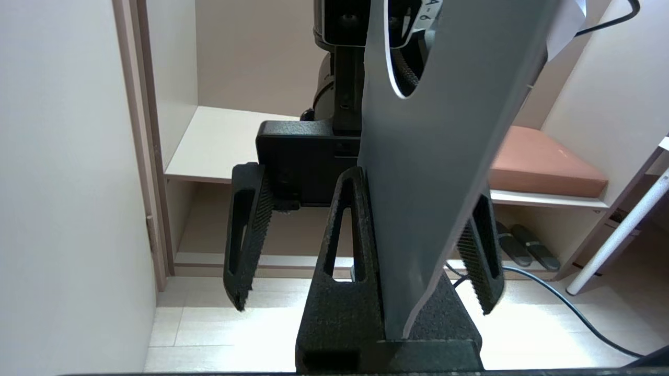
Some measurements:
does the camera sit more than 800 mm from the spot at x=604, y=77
Yes.
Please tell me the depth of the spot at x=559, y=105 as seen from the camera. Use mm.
1528
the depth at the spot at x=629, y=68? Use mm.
1261
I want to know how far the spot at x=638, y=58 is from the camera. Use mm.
1233
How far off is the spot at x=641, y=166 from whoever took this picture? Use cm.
119.8
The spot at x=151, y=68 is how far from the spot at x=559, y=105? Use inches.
64.0
